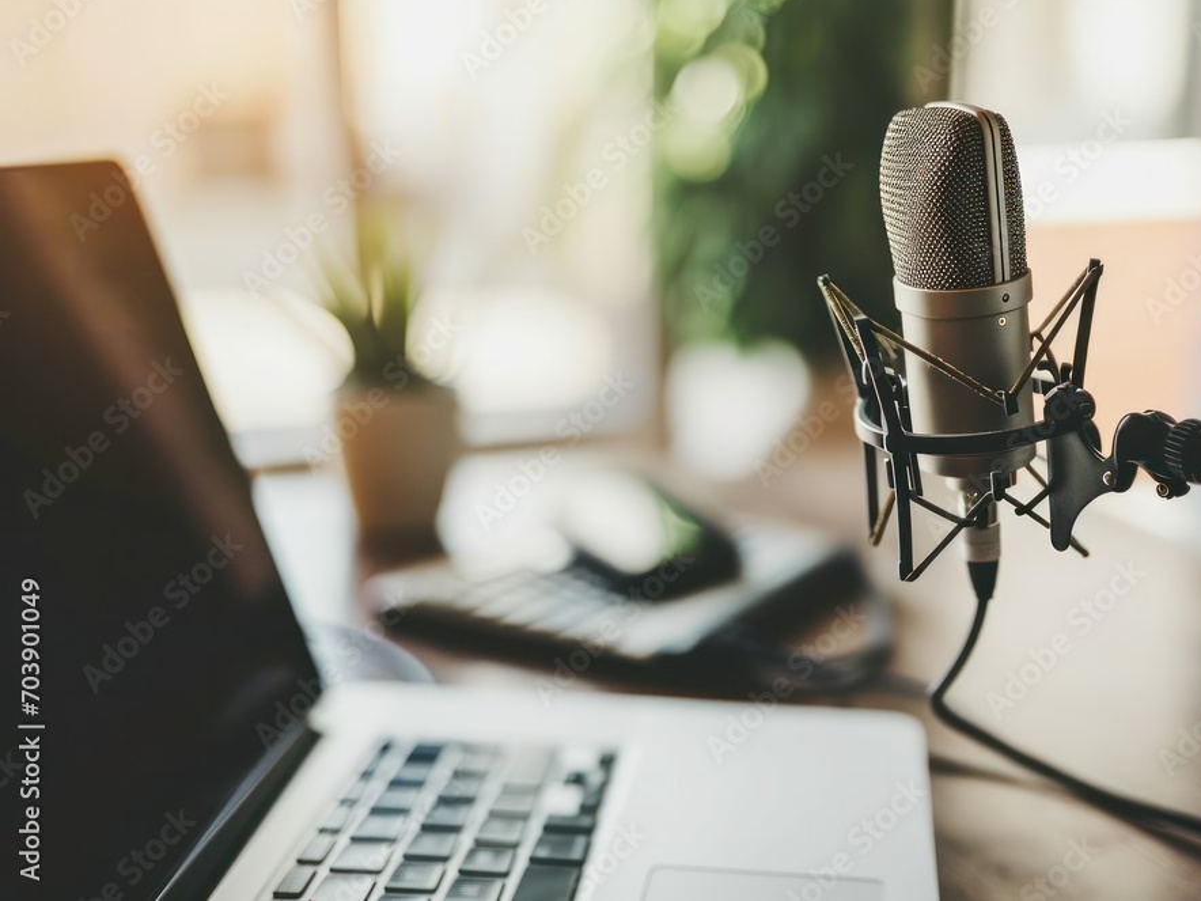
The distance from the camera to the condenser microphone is 570mm.
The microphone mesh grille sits 566mm from the camera.
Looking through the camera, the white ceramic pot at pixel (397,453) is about 956mm away.
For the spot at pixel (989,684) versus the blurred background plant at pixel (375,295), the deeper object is the blurred background plant at pixel (375,295).
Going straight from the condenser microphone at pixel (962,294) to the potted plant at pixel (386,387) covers 495mm.
